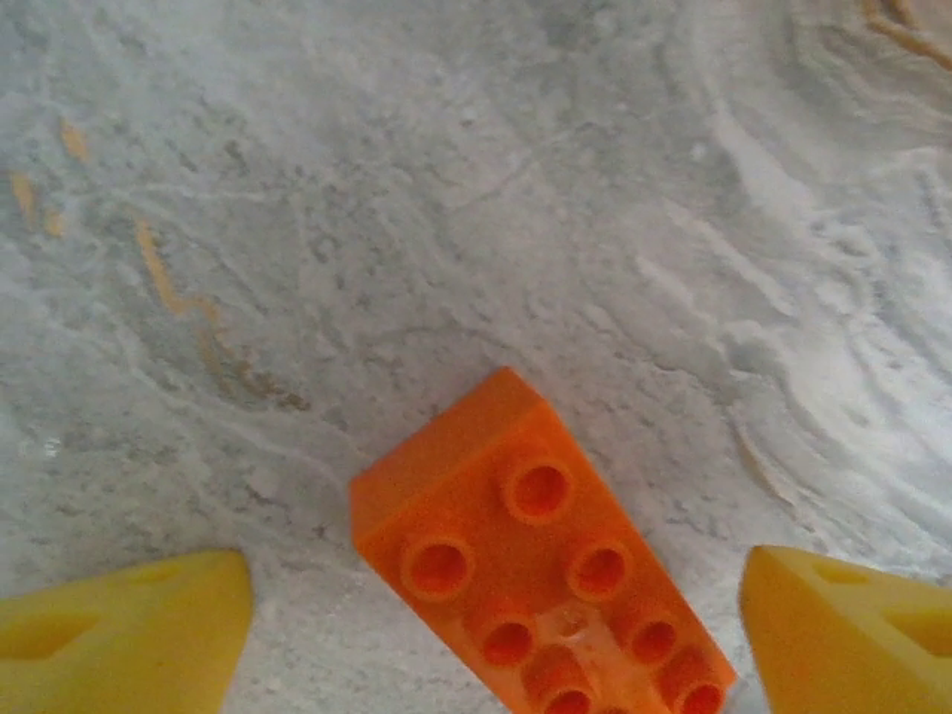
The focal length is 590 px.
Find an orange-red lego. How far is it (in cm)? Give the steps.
Pixel: (487, 519)
Edges: (457, 654), (631, 523)
Span in the image = √((631 − 457)² + (654 − 523)²) = 218 px
True span ≈ 3.1 cm
Distance = focal length × true span / span in the image = 590 × 3.1 / 218 = 8.4 cm
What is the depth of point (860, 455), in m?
0.116
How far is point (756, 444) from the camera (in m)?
0.109
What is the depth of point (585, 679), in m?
0.086
